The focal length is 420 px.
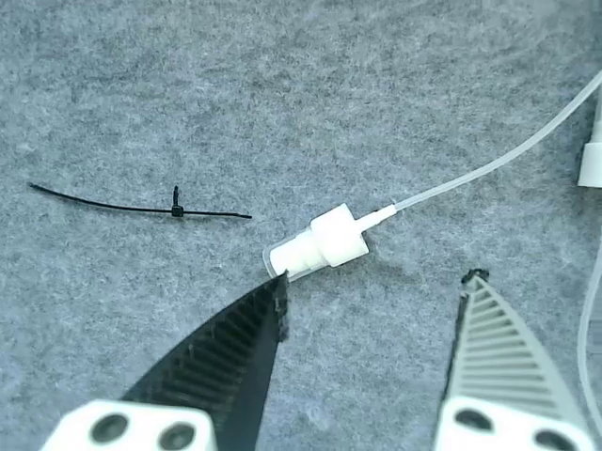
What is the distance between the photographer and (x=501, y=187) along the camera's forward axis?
0.18 m

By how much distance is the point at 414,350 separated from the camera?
7.50 inches

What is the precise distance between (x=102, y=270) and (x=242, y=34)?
0.13m

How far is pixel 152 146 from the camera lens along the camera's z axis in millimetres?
194

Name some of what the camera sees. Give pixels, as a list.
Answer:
- black cable tie (142, 208)

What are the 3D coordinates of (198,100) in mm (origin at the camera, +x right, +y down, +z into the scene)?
(-46, -56, 189)

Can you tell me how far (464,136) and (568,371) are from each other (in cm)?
11.1

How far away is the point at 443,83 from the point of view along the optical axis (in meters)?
0.17

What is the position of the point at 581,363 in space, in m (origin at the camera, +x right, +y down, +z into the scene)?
(0.120, 0.059, 0.182)

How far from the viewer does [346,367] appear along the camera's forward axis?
195 millimetres

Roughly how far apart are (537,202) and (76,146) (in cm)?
20.5

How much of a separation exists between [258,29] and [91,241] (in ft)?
0.41

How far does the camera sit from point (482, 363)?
0.292 ft

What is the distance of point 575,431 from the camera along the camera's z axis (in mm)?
69

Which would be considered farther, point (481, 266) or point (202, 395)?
point (481, 266)

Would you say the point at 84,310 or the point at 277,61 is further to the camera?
the point at 84,310

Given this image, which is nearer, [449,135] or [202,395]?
[202,395]

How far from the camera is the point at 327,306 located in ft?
0.63
